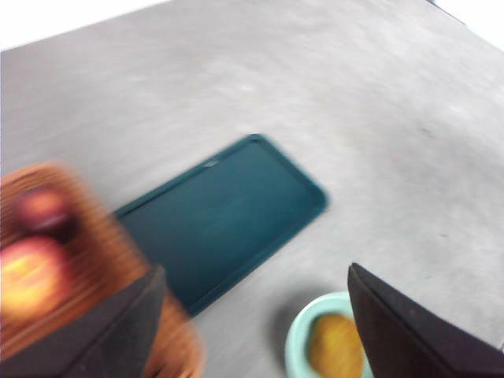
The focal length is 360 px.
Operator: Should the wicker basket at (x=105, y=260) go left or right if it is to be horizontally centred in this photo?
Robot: right
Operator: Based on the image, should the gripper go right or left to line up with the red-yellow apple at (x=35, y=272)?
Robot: left
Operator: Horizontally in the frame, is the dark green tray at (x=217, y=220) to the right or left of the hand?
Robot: left
